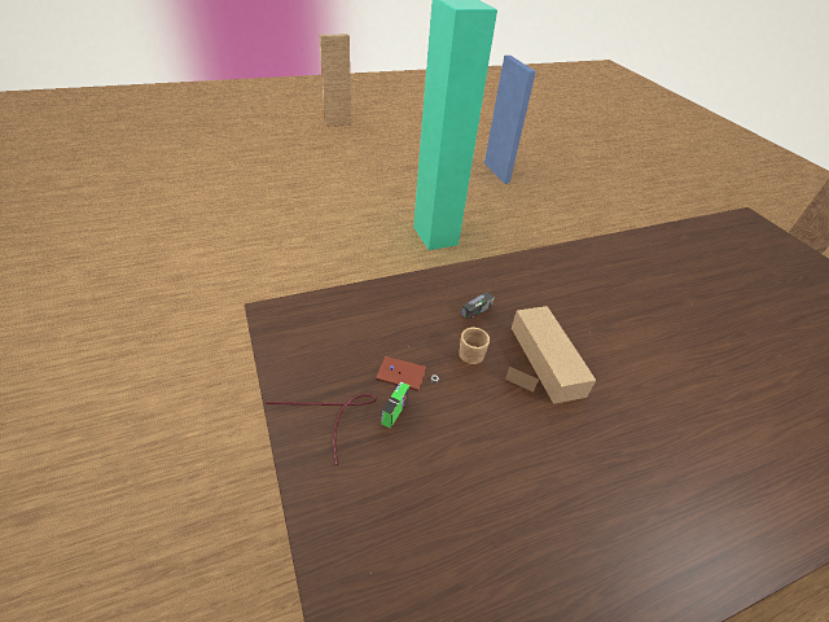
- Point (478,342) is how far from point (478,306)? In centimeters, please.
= 12
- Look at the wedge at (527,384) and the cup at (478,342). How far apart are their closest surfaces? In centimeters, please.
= 7
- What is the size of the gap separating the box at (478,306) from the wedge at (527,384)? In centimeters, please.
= 18
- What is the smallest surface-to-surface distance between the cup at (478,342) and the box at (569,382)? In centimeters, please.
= 10
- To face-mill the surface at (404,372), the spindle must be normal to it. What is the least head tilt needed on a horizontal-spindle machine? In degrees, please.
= 90
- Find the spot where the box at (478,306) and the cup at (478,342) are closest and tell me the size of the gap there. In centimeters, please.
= 8
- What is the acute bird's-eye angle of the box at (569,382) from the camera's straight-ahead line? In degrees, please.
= 19
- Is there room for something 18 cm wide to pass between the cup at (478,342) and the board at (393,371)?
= no
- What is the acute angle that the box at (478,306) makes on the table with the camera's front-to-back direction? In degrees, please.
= 45
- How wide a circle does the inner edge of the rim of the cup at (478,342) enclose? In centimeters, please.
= 6
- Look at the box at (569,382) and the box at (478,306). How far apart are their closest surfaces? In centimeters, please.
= 9
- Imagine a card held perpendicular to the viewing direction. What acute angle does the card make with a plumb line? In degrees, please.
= 44
